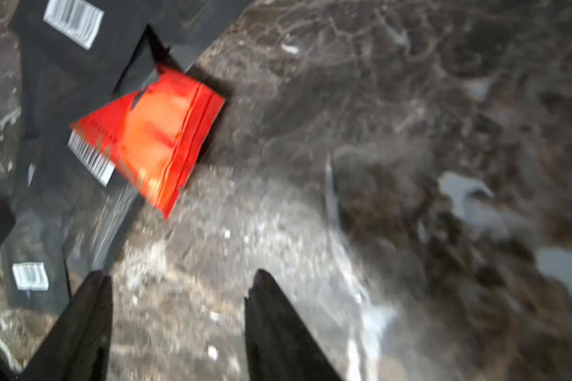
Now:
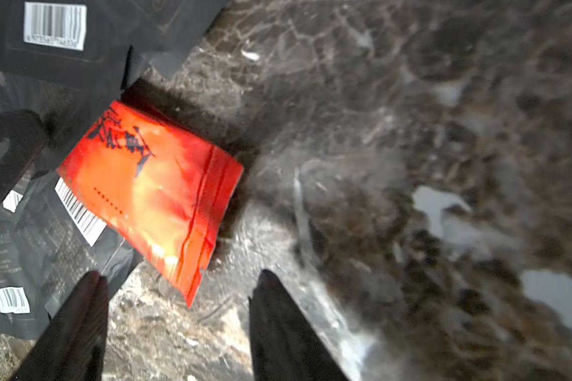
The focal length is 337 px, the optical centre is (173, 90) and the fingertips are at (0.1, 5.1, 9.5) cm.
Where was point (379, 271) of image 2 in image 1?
[403, 249]
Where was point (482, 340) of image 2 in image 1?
[497, 311]
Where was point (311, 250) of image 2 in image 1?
[338, 229]
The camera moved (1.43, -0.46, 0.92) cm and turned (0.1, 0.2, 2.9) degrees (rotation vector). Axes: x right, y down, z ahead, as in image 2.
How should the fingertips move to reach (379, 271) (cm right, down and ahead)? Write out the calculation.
In image 1: (403, 249)
Lens distortion: small
Corrected for the turn = (403, 249) rotated by (-0.1, -0.2, -2.9) degrees = (409, 238)
Disparity in y = 238 - 271 = -33 px
Pixels from centre = 238 - 90 = 148 px
Depth = (focal length * move down - pixels from centre * move ahead) / disparity = (337 * (-0.46) - 148 * 0.92) / (-33) = (-155.02 - 136.16) / (-33) = -291.18 / (-33) = 8.8 cm
Right of the camera: about 5.4 cm
Down from the camera: about 4.4 cm
From the fingertips = (right, down, depth) - fingertips = (5.4, 4.4, 8.8) - (0.1, 5.1, 9.5) = (5.3, -0.7, -0.7) cm
If I closed now, would that point be between the fingertips? no
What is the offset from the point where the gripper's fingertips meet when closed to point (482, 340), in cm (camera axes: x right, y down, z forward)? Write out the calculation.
In image 1: (497, 311)
Lens distortion: small
Corrected for the turn = (497, 311) rotated by (-0.1, -0.2, -2.9) degrees = (506, 294)
Disparity in y = 294 - 340 = -46 px
Pixels from centre = 294 - 90 = 204 px
Depth = (focal length * move down - pixels from centre * move ahead) / disparity = (337 * (-0.46) - 204 * 0.92) / (-46) = (-155.02 - 187.68) / (-46) = -342.7 / (-46) = 7.5 cm
Right of the camera: about 6.9 cm
Down from the camera: about 5.2 cm
From the fingertips = (right, down, depth) - fingertips = (6.9, 5.2, 7.5) - (0.1, 5.1, 9.5) = (6.8, 0.1, -2.0) cm
If I closed now, would that point be between the fingertips? no
